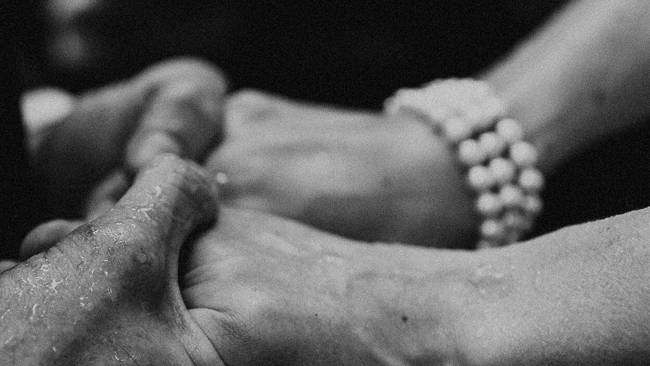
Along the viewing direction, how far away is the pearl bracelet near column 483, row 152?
0.530 m
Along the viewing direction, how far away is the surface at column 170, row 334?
0.417 m
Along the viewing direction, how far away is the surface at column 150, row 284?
0.414 m
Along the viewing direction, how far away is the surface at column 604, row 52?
0.546 m
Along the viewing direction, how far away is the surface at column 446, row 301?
0.441 m
